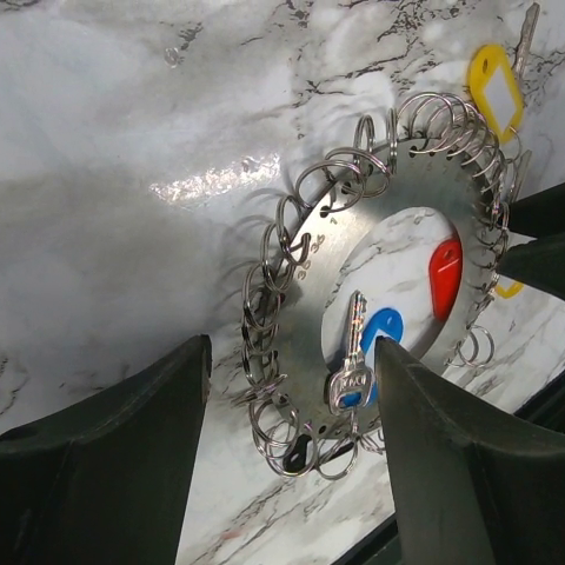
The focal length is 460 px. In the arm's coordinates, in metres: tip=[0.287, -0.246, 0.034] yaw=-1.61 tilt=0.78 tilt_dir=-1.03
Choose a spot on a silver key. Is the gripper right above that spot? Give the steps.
Silver key: pixel (350, 385)
Going straight down, the gripper lands at: (262, 325)
Gap right in the image ≈ 0.041 m
Gap up in the image ≈ -0.045 m
Image right, in the arm's axes = (cos(yaw), sin(yaw)) = (cos(-1.61), sin(-1.61)) = (-0.039, -0.999)
Image up, in the arm's axes = (-sin(yaw), cos(yaw)) = (0.999, -0.039)
Move = gap right × image right + gap up × image up = 0.041 × (-0.039, -0.999) + (-0.045) × (0.999, -0.039) = (-0.047, -0.039) m
New position = tip + move = (0.287, -0.246) + (-0.047, -0.039) = (0.240, -0.285) m
Length of the move = √((-0.047)² + (-0.039)²) = 0.061 m
Lined up (within 0.02 m)? 0.061 ≥ 0.02, so no
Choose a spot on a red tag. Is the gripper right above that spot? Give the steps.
Red tag: pixel (446, 264)
Going straight down, the gripper lands at: (262, 325)
Gap right in the image ≈ 0.106 m
Gap up in the image ≈ -0.008 m, after correcting for the viewing angle (in raw pixels, the point is above the landing spot)
Image right, in the arm's axes = (cos(yaw), sin(yaw)) = (cos(-1.61), sin(-1.61)) = (-0.039, -0.999)
Image up, in the arm's axes = (-sin(yaw), cos(yaw)) = (0.999, -0.039)
Move = gap right × image right + gap up × image up = 0.106 × (-0.039, -0.999) + (-0.008) × (0.999, -0.039) = (-0.012, -0.106) m
New position = tip + move = (0.287, -0.246) + (-0.012, -0.106) = (0.275, -0.352) m
Length of the move = √((-0.012)² + (-0.106)²) = 0.107 m
Lined up (within 0.02 m)? 0.107 ≥ 0.02, so no
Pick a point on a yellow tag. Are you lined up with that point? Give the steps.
Yellow tag: pixel (493, 88)
Going straight down, the gripper lands at: (262, 325)
Gap right in the image ≈ 0.121 m
Gap up in the image ≈ 0.070 m
Image right, in the arm's axes = (cos(yaw), sin(yaw)) = (cos(-1.61), sin(-1.61)) = (-0.039, -0.999)
Image up, in the arm's axes = (-sin(yaw), cos(yaw)) = (0.999, -0.039)
Move = gap right × image right + gap up × image up = 0.121 × (-0.039, -0.999) + 0.070 × (0.999, -0.039) = (0.065, -0.124) m
New position = tip + move = (0.287, -0.246) + (0.065, -0.124) = (0.352, -0.370) m
Length of the move = √(0.065² + (-0.124)²) = 0.140 m
Lined up (within 0.02 m)? 0.140 ≥ 0.02, so no
